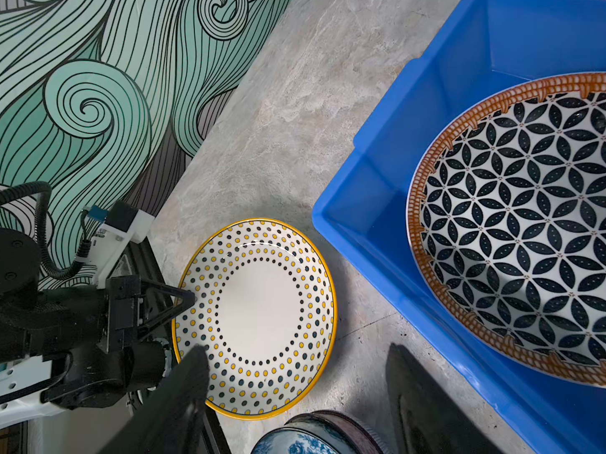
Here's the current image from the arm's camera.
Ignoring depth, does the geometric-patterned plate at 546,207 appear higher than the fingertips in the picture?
Yes.
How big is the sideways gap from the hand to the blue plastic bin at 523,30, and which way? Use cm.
Seen from the wrist camera, the blue plastic bin at 523,30 is offset from the fingertips by 19.4 cm right.
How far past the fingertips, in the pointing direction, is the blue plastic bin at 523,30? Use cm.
The blue plastic bin at 523,30 lies ahead of the gripper tips, along the gripper axis, by 20.6 cm.
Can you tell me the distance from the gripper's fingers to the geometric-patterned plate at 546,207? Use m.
The separation between the fingertips and the geometric-patterned plate at 546,207 measures 0.244 m.
